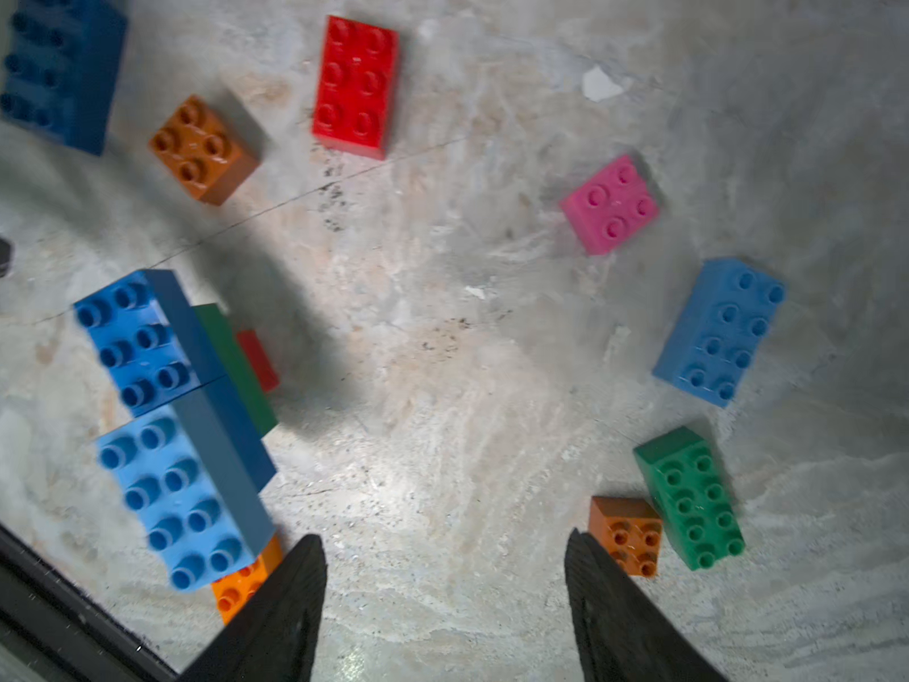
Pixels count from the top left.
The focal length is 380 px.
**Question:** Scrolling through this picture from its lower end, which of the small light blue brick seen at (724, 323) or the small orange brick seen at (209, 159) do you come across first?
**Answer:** the small light blue brick

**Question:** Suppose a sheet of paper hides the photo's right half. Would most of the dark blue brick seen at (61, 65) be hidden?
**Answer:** no

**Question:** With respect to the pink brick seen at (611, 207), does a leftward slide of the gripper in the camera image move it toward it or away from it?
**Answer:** away from it

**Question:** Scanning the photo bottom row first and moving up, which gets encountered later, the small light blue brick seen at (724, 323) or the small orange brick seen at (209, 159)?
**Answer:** the small orange brick

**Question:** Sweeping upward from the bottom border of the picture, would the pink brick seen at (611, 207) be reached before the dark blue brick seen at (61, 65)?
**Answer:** yes

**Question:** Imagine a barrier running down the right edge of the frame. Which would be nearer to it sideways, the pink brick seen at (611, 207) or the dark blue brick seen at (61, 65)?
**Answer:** the pink brick

